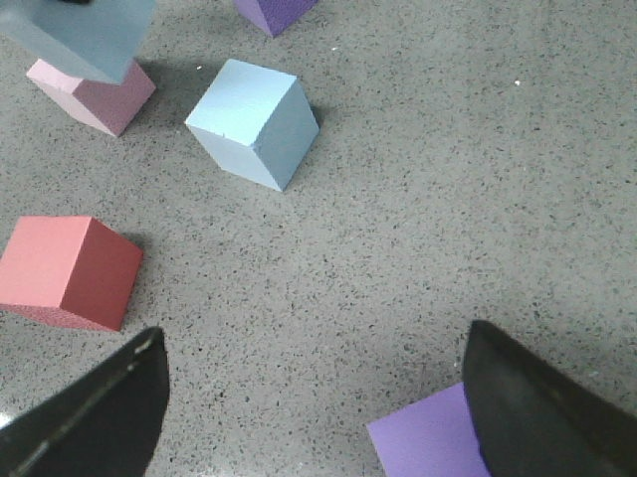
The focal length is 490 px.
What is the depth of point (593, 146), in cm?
31.8
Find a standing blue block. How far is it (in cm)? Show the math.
Location: (254, 121)
Endpoints: (206, 91), (307, 151)
Apparent span = √((307 - 206)² + (151 - 91)²) = 117 px
Actual span ≈ 8.3 cm
Distance from the camera = focal length · actual span / apparent span = 490 · 8.3 / 117 = 34.8 cm
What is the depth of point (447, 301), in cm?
29.9
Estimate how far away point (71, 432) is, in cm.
7.4
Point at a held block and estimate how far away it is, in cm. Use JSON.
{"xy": [85, 30], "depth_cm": 29.4}
